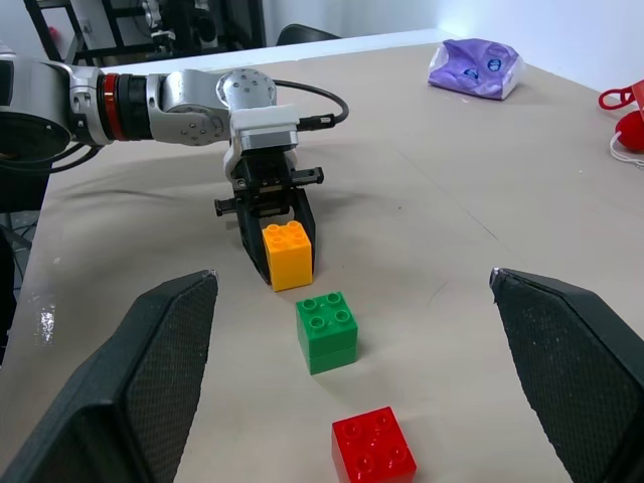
(1) Taking the red cube @ 372,453 as the reference, is the yellow-orange cube @ 287,244 closer or farther from the camera's point of view? Format: JSON
Solution: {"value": "farther"}
(2) the spot where the red cube @ 372,453 is: what camera-relative move (left/right, up/down, forward/back) gets the green cube @ 327,327 there? Use cm. Positive means right and down and forward. Format: JSON
Solution: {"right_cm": 1.9, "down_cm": 4.4, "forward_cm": -5.3}
(3) Is a gripper opening of 1 cm too small to fit around the yellow-orange cube @ 287,244? Format: JSON
Solution: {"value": true}
